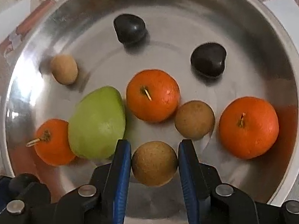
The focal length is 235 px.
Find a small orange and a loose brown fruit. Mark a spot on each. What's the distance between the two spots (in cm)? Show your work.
Small orange: pixel (54, 141), depth: about 15.6 cm
Loose brown fruit: pixel (194, 119), depth: about 14.9 cm
Gap in the image plane: about 10.0 cm
Depth gap = 15.6 - 14.9 = 0.7 cm
Total distance = sqrt(gap in the image plane^2 + depth gap^2) = sqrt(10.0^2 + 0.7^2) = 10.0 cm
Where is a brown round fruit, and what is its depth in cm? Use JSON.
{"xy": [154, 163], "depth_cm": 11.7}
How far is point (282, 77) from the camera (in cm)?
14.3
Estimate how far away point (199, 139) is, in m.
0.155
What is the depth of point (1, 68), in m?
0.229
